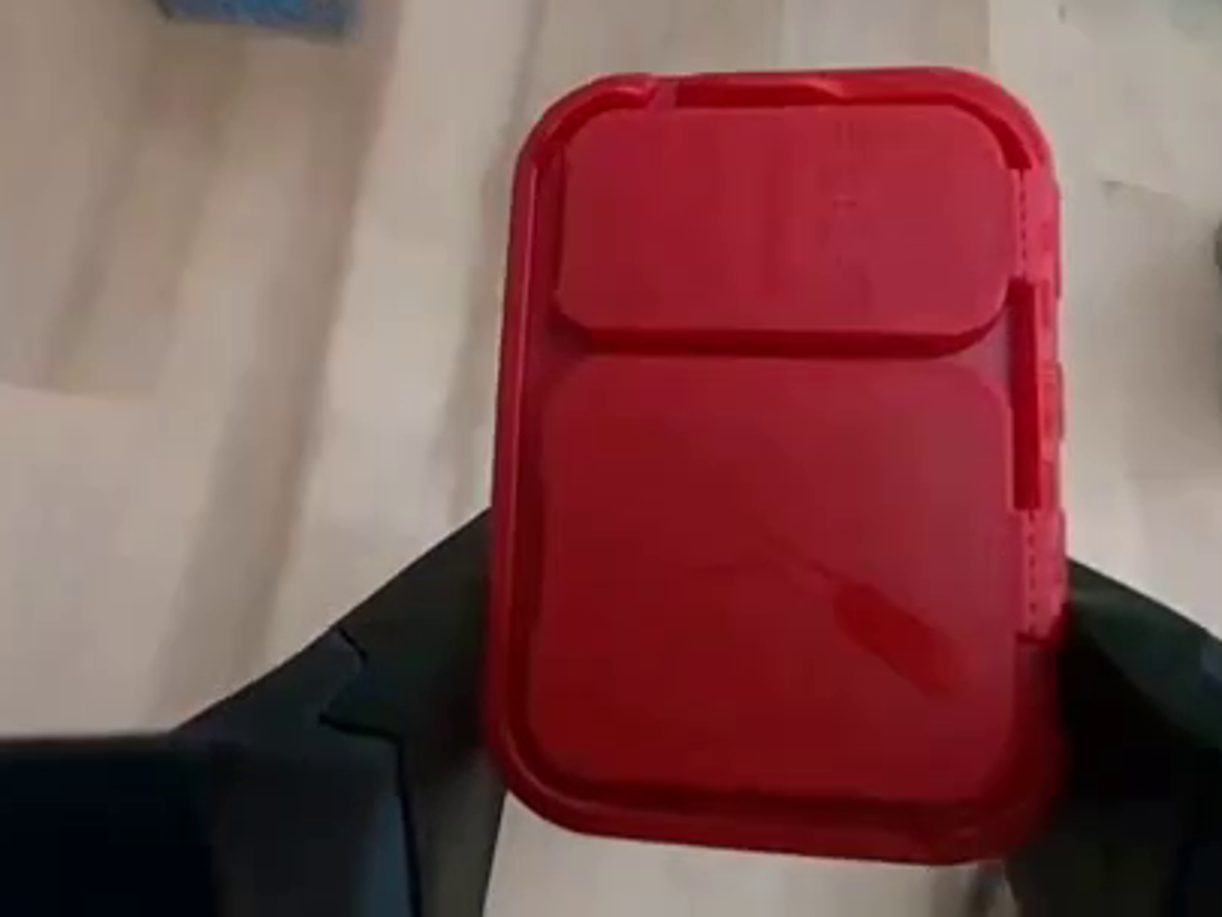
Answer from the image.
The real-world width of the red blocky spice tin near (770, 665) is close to 46 mm.
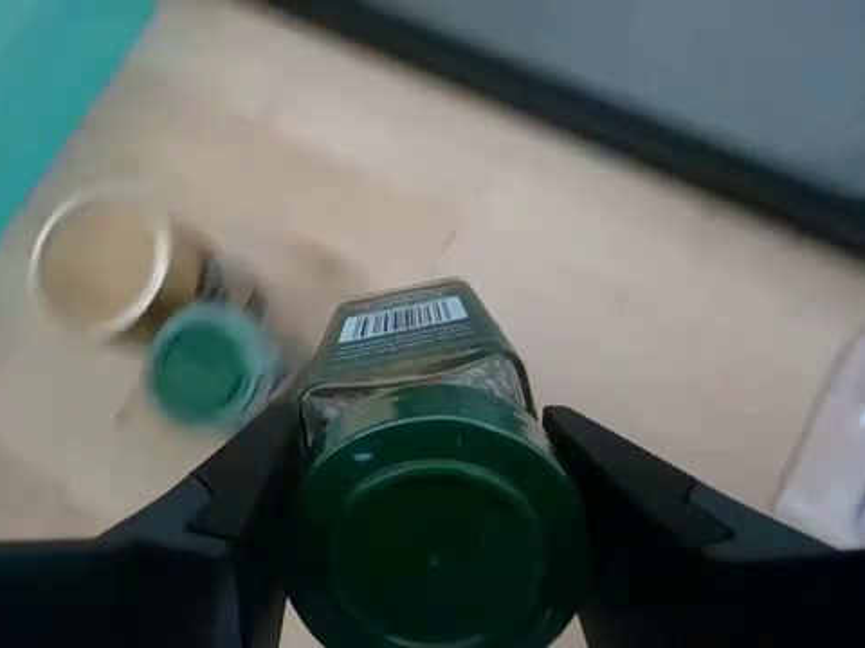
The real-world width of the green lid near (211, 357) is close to 43 mm.
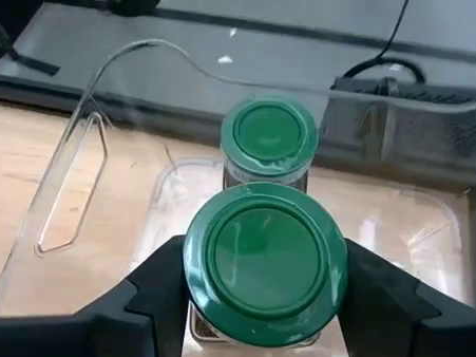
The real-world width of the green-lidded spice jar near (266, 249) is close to 40 mm.
